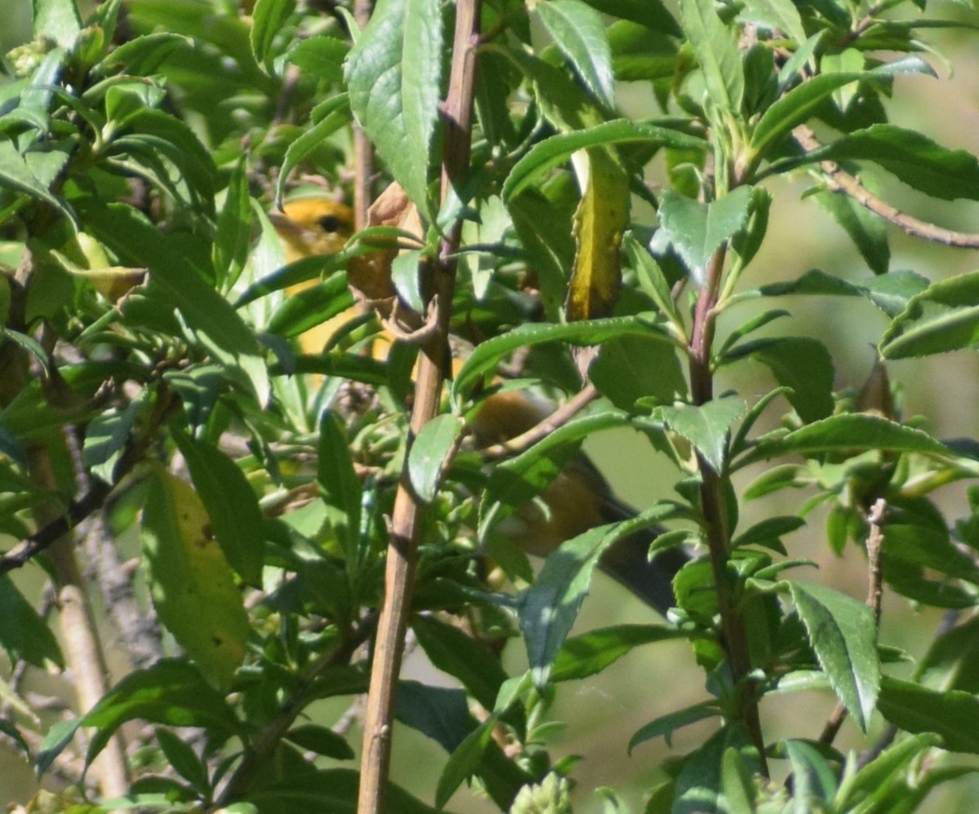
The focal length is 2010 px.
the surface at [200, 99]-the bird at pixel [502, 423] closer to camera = surface at [200, 99]
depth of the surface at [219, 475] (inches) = 13.6
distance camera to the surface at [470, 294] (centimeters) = 36.3
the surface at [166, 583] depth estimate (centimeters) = 34.6
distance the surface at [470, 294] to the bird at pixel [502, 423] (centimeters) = 16.8
